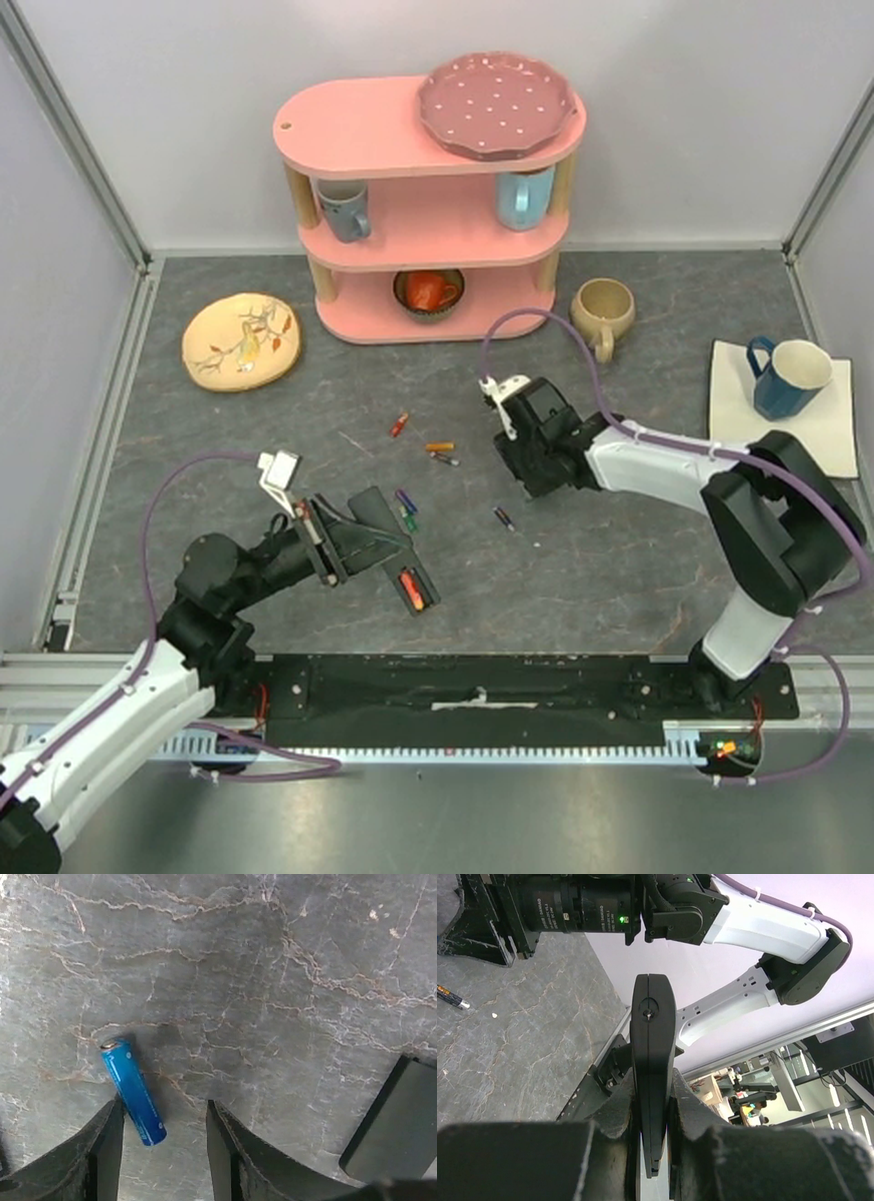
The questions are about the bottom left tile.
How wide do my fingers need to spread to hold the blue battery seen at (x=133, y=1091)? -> I'd say 1.0cm.
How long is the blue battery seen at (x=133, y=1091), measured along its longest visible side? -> Around 4.3cm long.
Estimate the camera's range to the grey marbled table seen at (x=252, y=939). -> About 13.5cm from the camera.
